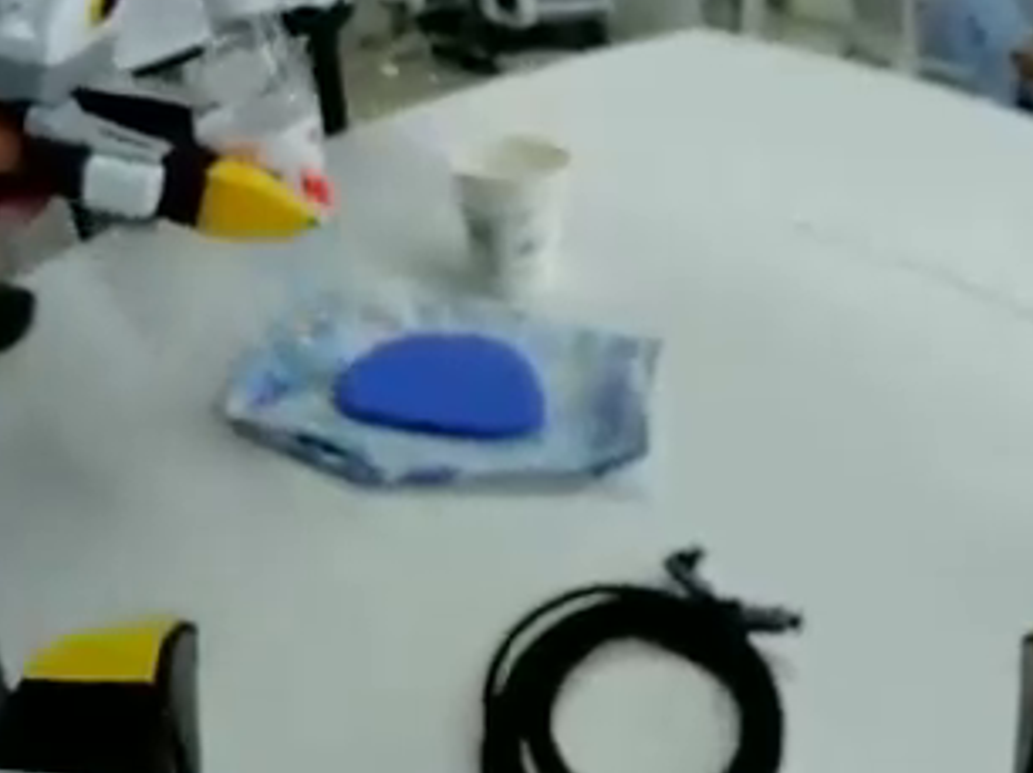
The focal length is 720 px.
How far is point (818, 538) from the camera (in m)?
0.288
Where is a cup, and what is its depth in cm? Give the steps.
Location: (491, 207)
Opposite edges: (464, 216), (562, 216)
Size in the image = 562 - 464 = 98 px
Physical size: about 5.7 cm
Distance from the camera = focal length * physical size / size in the image = 720 * 5.7 / 98 = 41.9 cm
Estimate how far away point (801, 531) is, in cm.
29.1
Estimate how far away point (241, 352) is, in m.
0.386
